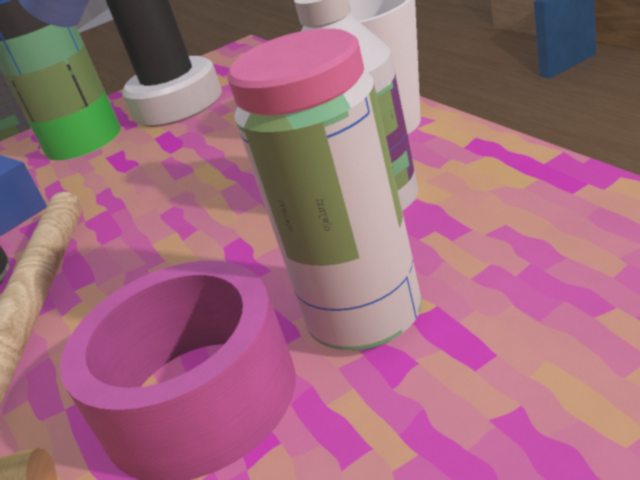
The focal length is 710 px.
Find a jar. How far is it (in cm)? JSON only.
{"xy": [328, 185], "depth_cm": 29.6}
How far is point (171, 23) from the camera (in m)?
0.653
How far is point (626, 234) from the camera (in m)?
0.377
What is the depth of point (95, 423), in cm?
30.7
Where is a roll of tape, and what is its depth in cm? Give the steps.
Location: (194, 403)
Edges: (91, 429), (275, 314)
Apparent size = sqrt((275 - 91)^2 + (429 - 314)^2) = 217 px
True size: about 9.5 cm
Distance = focal length * true size / apparent size = 710 * 9.5 / 217 = 31.1 cm
